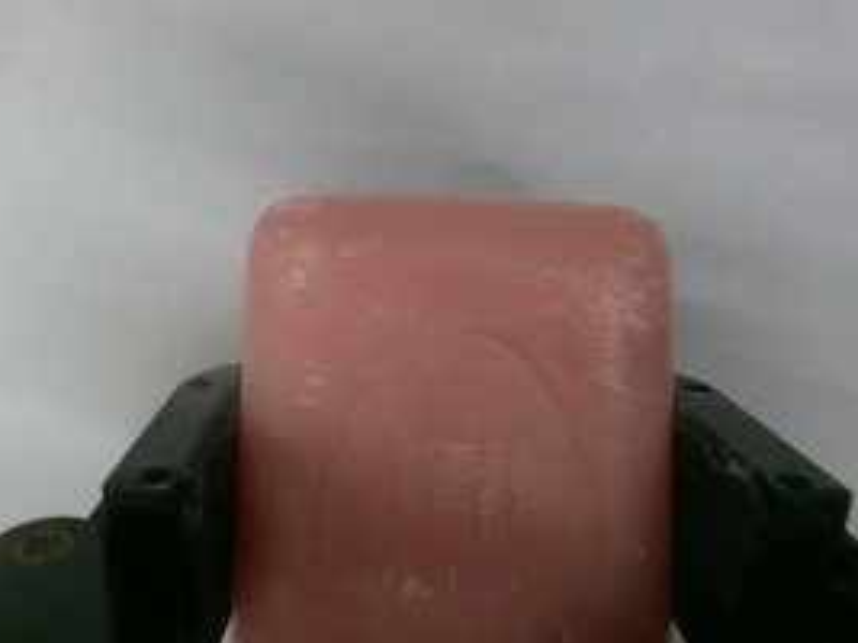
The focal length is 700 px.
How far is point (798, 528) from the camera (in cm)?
6.3
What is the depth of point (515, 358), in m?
0.072
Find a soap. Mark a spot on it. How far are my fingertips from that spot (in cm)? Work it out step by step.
Where the fingertips would meet: at (423, 426), depth ≈ 11.2 cm
Soap: at (451, 586), depth ≈ 7.1 cm
Forward = object depth − fingertip depth = 7.1 − 11.2 = -4.1 cm
Right of the fingertips ≈ 0.0 cm
Down from the fingertips ≈ 1.4 cm
Total distance = √(forward² + right² + down²) = √((-4.1)² + 0.0² + 1.4²) = 4.3 cm
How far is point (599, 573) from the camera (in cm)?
7.1
